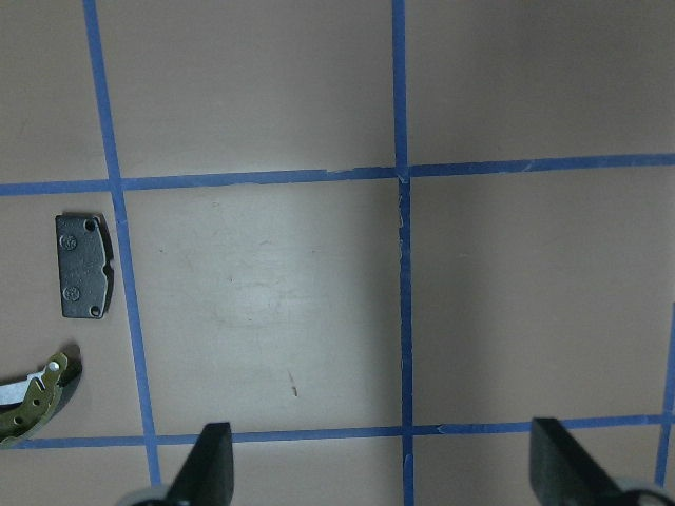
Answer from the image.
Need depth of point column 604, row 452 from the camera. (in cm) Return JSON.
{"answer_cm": 46.0}
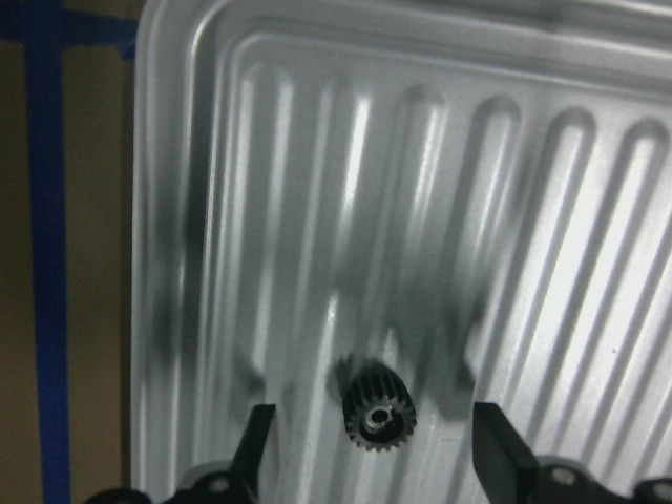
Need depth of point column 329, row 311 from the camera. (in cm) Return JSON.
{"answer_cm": 14.5}
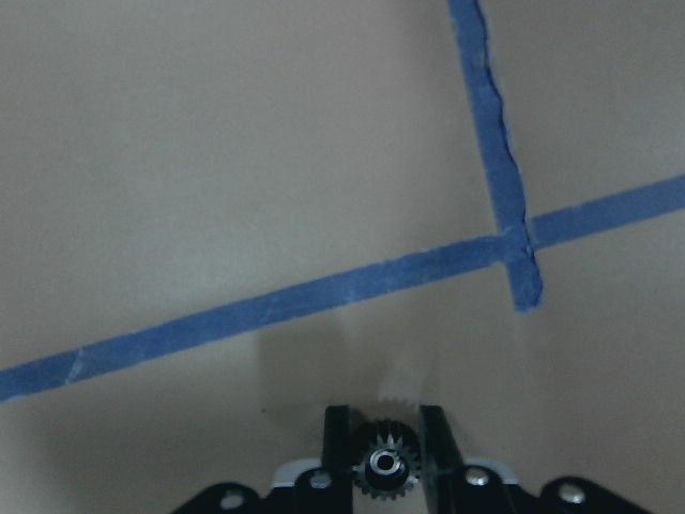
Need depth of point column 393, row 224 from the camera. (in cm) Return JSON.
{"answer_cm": 14.7}
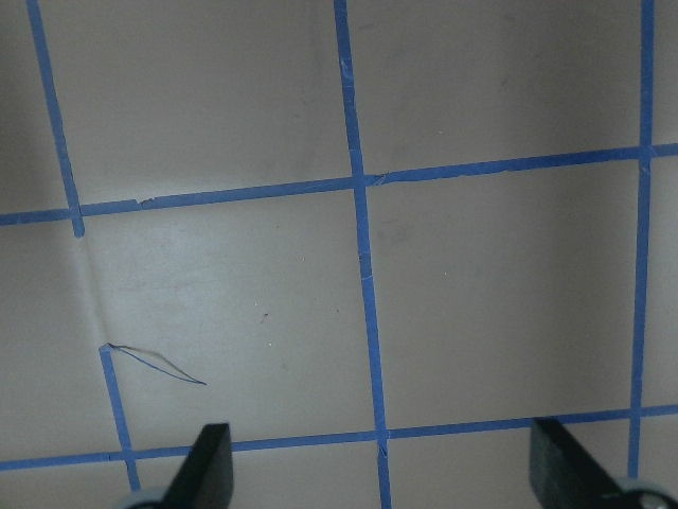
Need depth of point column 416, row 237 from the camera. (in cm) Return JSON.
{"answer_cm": 42.4}
